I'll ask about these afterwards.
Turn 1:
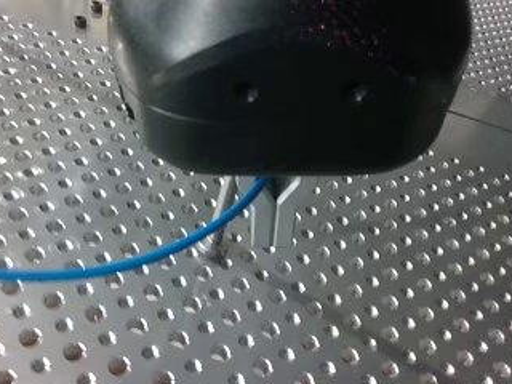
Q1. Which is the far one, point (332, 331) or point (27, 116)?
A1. It's point (27, 116).

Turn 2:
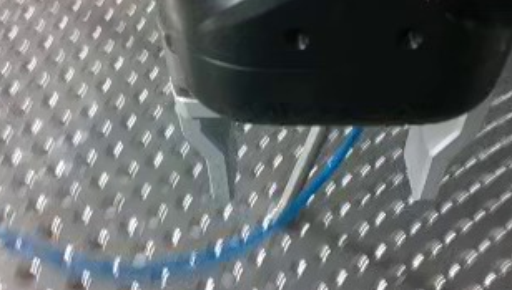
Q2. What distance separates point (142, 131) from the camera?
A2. Approximately 26.7 centimetres.

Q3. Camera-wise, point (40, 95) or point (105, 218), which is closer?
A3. Should be point (105, 218).

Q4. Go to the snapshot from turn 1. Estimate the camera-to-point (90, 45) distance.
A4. About 36.8 centimetres from the camera.

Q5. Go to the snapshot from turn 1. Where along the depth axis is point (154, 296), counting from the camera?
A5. Point (154, 296) sits about 23.6 centimetres away.

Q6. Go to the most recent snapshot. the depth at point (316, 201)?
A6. Around 26.3 centimetres.

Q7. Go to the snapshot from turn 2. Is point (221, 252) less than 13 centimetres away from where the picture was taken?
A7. no

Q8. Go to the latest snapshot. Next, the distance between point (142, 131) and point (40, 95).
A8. The distance is about 5.5 centimetres.

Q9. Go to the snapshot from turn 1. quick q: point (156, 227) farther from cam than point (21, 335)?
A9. yes

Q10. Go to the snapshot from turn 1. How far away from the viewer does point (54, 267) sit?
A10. Around 22.9 centimetres.

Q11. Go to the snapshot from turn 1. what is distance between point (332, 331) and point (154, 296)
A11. Straight line: 9.0 centimetres.

